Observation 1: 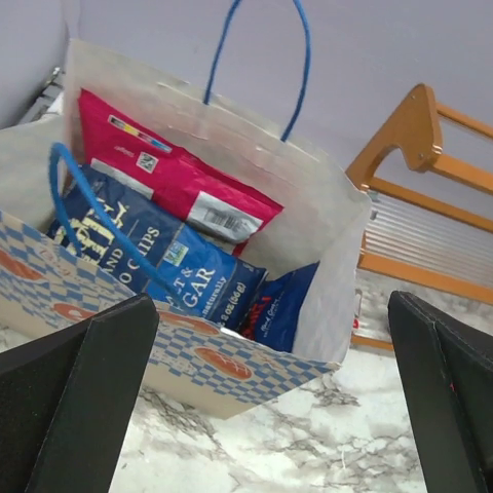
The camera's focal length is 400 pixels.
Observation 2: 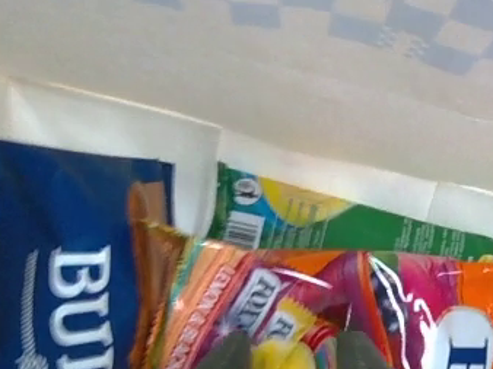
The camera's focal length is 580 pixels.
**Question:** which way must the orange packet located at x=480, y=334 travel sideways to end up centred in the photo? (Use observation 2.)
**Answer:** left

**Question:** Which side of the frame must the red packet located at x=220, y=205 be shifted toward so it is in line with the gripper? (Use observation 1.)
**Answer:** right

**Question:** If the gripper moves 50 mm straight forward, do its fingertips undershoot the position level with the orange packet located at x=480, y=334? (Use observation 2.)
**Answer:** no

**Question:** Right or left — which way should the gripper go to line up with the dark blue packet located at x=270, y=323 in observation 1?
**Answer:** left

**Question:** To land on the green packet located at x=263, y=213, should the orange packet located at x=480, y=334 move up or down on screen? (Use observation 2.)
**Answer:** up

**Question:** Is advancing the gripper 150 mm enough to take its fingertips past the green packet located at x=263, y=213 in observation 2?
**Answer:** yes

